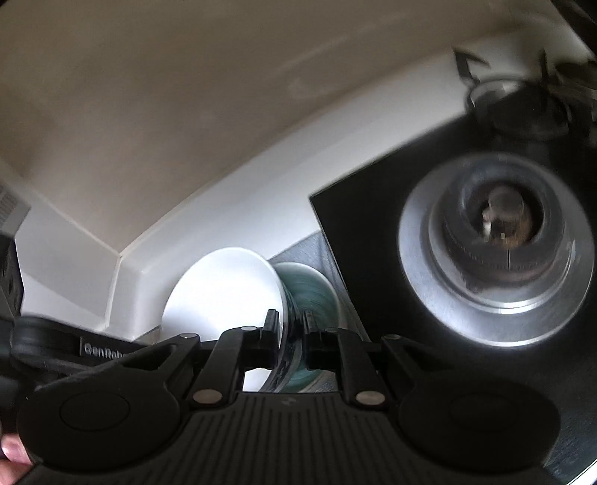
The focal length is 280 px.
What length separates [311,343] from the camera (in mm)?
101

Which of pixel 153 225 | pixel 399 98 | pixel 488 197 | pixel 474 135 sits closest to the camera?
pixel 488 197

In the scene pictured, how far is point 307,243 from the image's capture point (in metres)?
0.31

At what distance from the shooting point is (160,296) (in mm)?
416

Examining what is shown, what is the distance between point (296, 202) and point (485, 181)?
0.784 feet

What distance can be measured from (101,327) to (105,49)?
427mm

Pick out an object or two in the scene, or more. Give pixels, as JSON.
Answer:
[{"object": "teal bowl", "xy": [317, 295]}]

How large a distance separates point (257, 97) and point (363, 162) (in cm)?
16.8

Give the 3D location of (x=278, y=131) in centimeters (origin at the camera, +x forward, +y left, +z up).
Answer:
(37.7, 2.5, 17.4)

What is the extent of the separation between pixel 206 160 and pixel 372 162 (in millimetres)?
236

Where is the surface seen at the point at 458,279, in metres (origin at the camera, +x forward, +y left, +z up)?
(0.203, -0.136, -0.023)

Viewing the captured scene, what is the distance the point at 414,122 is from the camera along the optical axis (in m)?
0.34

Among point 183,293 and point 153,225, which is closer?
point 183,293

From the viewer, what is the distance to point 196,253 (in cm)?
42.2

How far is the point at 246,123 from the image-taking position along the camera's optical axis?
14.03 inches

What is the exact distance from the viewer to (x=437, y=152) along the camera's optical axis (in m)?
0.29

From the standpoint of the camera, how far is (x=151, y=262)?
1.570 ft

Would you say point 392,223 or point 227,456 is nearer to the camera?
point 227,456
